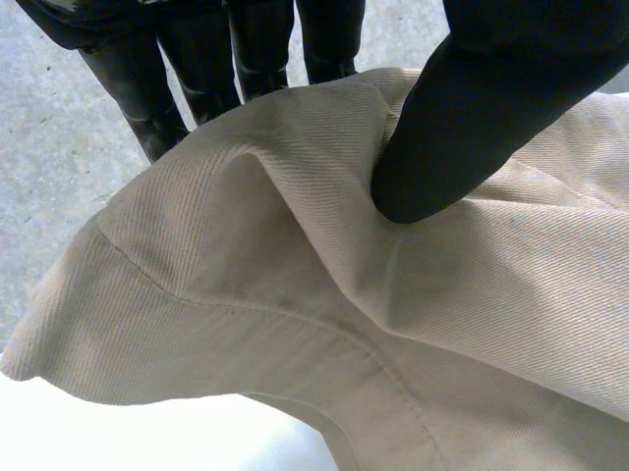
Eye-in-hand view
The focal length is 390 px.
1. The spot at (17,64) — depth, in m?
0.481
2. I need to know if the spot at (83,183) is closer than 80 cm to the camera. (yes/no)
yes
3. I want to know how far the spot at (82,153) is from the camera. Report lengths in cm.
53.0
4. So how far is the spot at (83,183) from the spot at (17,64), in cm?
16.0
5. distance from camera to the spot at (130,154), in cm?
55.8
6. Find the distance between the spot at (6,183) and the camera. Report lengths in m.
0.497
